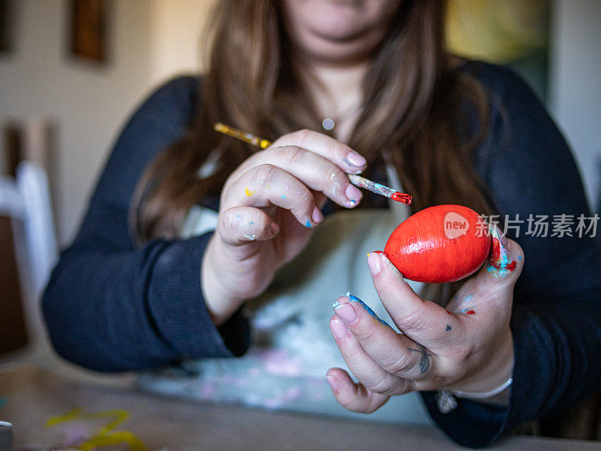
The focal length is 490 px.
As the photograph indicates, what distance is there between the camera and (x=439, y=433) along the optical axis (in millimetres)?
367

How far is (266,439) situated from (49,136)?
1.56m

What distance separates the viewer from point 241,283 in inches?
13.8

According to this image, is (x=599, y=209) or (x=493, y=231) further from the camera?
(x=599, y=209)

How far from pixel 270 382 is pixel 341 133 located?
9.6 inches

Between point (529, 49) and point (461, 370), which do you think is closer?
point (461, 370)

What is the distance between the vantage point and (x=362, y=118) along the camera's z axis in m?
0.44

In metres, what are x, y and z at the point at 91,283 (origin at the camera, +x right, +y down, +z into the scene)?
(-0.20, 0.06, 0.47)

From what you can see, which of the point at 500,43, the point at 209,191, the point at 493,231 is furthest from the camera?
the point at 500,43

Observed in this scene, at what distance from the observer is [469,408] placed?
1.10 feet

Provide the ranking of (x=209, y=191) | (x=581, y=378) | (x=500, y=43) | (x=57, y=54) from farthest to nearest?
(x=57, y=54)
(x=500, y=43)
(x=209, y=191)
(x=581, y=378)

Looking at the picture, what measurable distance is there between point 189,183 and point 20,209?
1.03m

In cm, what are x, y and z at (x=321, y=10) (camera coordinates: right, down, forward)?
(2, -19, 43)

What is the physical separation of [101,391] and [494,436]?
33 cm

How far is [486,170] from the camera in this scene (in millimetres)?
364

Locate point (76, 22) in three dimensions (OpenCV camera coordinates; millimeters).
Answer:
(-786, -712, 1707)

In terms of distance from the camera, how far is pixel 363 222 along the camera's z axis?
40 centimetres

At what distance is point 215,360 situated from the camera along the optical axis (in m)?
0.49

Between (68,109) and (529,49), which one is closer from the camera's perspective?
(529,49)

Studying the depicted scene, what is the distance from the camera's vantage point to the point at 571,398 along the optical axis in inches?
13.7

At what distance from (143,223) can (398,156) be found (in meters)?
0.27

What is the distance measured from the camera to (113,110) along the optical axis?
1927 millimetres

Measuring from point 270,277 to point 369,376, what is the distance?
137 mm
